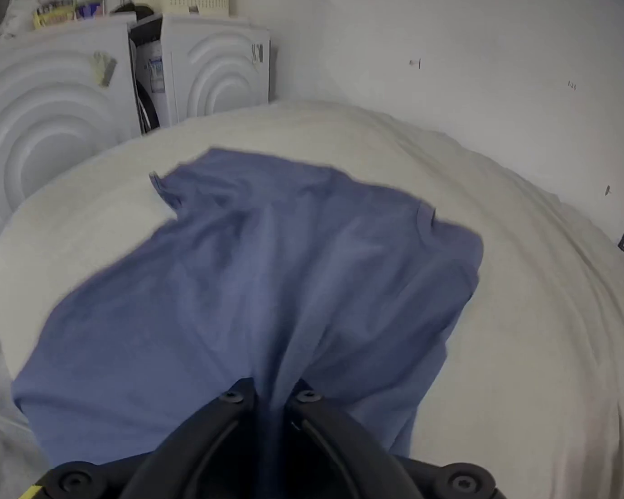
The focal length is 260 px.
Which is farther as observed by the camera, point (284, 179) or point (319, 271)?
point (284, 179)

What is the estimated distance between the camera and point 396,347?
160 millimetres

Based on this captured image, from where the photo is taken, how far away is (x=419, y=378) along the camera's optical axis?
0.15 m

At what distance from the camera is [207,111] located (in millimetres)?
753

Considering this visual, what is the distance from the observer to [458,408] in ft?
0.46

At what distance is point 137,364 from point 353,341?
139 millimetres

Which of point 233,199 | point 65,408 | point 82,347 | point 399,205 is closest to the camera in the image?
point 65,408

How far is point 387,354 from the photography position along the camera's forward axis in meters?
0.15

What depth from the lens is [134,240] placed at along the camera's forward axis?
0.702ft

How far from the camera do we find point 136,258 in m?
0.19

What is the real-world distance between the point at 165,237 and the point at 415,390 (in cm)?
23.7

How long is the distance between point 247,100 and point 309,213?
2.939ft

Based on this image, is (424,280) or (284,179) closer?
(424,280)

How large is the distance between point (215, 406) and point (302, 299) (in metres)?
0.10

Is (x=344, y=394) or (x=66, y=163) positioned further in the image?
(x=66, y=163)

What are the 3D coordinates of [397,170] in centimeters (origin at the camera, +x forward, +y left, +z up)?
(40.8, -14.4, 13.0)

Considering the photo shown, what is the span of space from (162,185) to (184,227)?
100mm

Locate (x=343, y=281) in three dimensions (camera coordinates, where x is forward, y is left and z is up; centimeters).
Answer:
(18.3, -2.3, -2.2)

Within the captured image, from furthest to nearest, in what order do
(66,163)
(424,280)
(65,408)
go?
(66,163), (424,280), (65,408)

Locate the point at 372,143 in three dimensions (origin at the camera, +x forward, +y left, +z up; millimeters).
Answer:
(517, -134, 224)

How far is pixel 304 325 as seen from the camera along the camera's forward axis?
0.15 metres

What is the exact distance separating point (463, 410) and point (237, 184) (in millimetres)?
307

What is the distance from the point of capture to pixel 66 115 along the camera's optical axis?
0.34 metres
